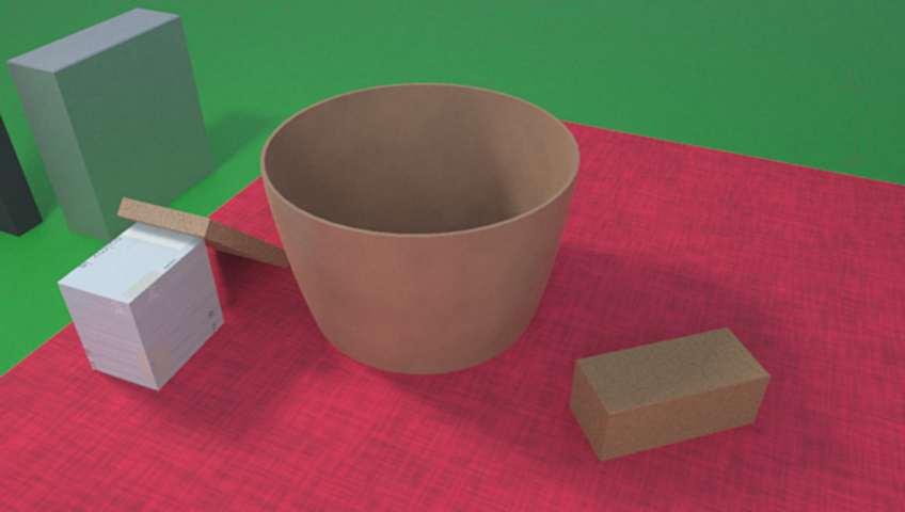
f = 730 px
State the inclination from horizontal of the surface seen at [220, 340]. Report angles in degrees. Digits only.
0
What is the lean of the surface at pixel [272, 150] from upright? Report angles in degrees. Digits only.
4
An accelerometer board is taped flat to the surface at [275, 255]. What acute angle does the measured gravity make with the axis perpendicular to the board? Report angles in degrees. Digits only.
90
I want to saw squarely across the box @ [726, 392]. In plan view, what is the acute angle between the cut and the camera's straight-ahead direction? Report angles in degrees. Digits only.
16
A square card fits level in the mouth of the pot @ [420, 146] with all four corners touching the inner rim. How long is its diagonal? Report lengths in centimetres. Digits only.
25
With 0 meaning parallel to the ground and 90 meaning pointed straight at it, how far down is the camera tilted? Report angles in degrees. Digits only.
36
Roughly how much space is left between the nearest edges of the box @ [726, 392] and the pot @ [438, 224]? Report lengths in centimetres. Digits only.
7
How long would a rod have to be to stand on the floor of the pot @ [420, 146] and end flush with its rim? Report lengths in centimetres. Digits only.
15
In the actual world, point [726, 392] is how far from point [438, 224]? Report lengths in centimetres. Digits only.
34
